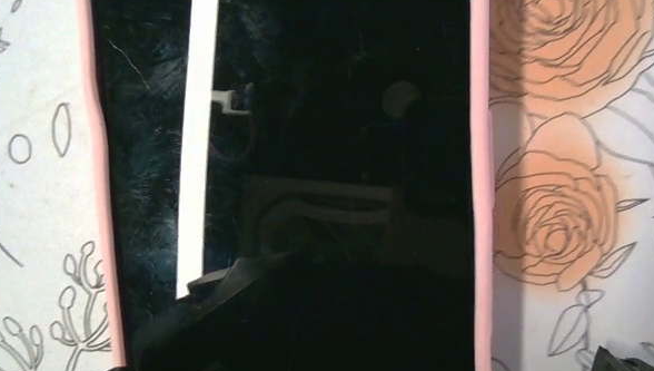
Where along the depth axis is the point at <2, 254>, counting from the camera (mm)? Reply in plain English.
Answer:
The camera is separated from the point at <2, 254> by 115 mm.
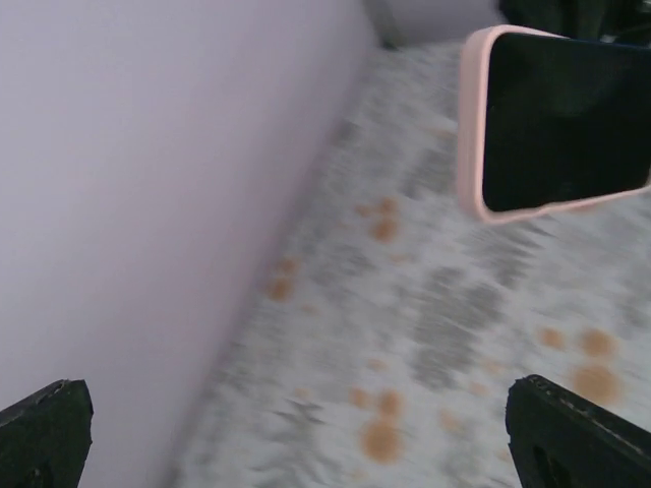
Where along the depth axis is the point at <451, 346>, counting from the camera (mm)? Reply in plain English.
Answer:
The camera is separated from the point at <451, 346> by 517 mm.
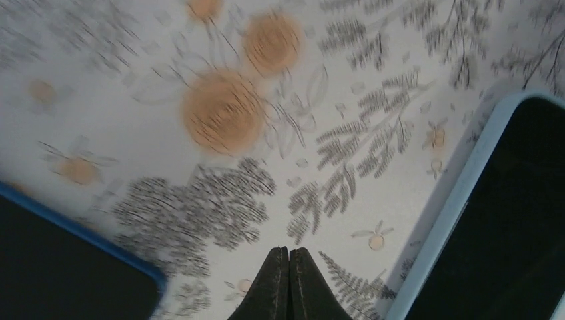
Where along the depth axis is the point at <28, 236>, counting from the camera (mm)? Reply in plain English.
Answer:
The camera is separated from the point at <28, 236> by 138 mm.
